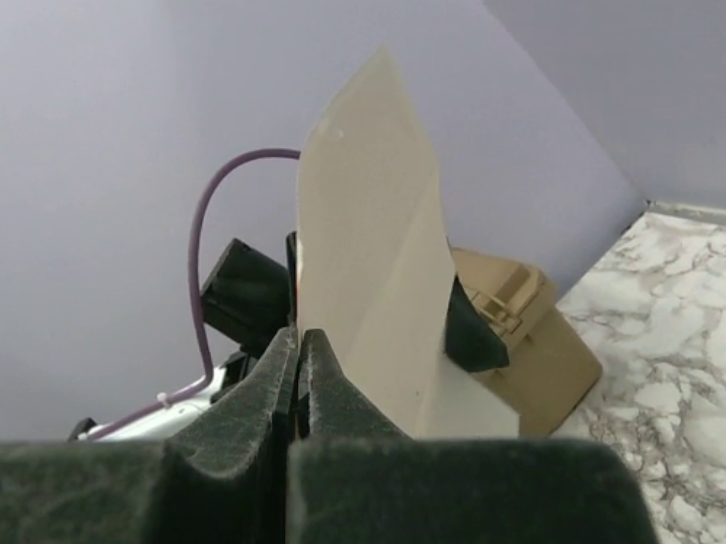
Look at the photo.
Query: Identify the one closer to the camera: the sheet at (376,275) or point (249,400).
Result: Point (249,400).
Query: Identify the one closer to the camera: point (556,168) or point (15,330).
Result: Point (15,330).
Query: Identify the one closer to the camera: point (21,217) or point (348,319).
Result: Point (348,319).
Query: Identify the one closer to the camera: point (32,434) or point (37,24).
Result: Point (37,24).
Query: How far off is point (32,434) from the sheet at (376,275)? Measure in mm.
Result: 837mm.
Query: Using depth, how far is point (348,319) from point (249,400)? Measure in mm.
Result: 97mm.
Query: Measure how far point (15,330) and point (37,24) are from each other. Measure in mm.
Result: 425mm.
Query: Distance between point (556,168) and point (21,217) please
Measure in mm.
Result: 813mm.
